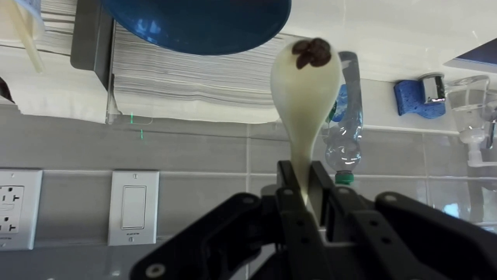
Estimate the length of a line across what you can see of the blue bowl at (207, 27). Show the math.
Actual size ≈ 16.2 cm
Edge pixels: (124, 27), (282, 27)
Apparent size = 282 − 124 = 158 px
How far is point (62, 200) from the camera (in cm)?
41.5
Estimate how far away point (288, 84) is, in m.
0.159
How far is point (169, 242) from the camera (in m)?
0.094
